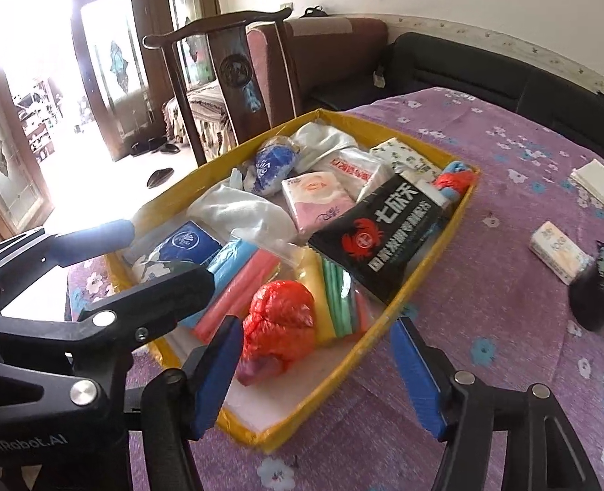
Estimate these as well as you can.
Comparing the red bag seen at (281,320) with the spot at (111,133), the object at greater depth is the spot at (111,133).
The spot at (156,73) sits 2.2 m from the camera.
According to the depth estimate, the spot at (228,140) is 1.6 m from the camera.
